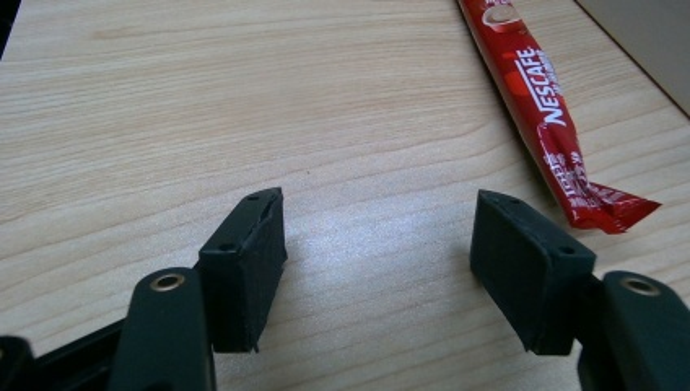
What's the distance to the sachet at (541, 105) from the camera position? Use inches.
Maybe 4.7 in.
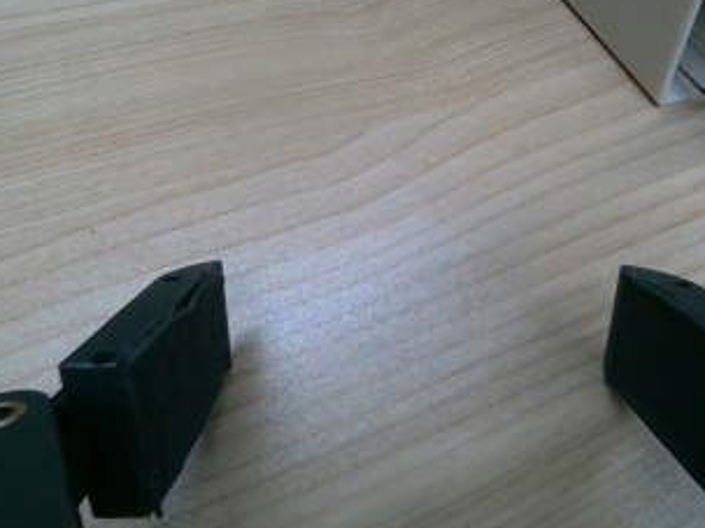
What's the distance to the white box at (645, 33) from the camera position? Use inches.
Maybe 5.2 in.
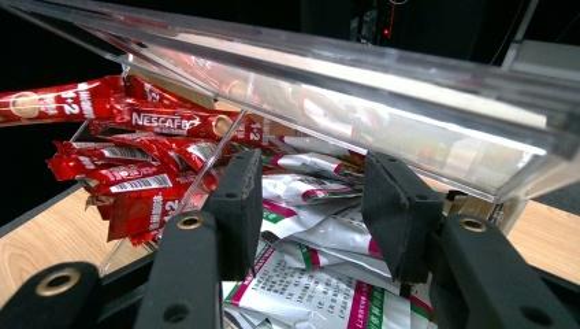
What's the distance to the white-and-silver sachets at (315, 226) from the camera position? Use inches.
Maybe 5.4 in.
